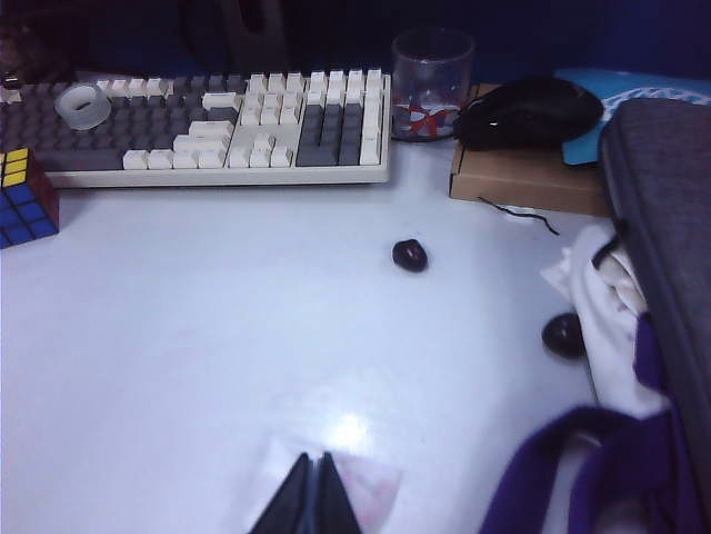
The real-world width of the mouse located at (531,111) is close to 6 cm.
